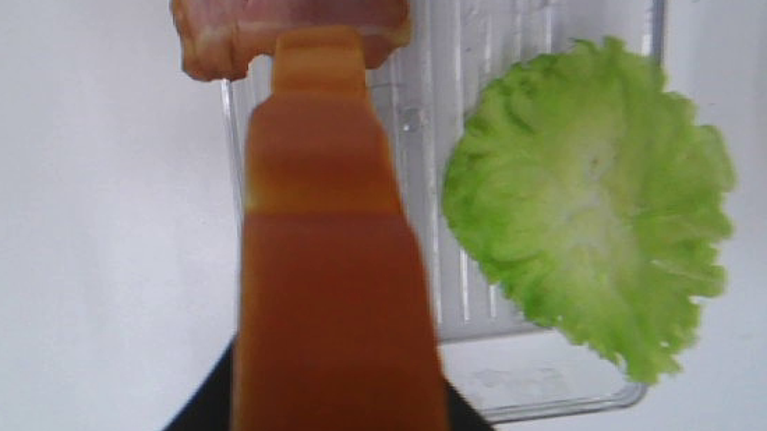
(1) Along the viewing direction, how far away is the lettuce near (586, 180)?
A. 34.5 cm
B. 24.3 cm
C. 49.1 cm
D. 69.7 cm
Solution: B
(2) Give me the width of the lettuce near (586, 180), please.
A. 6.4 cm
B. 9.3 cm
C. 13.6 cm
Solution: B
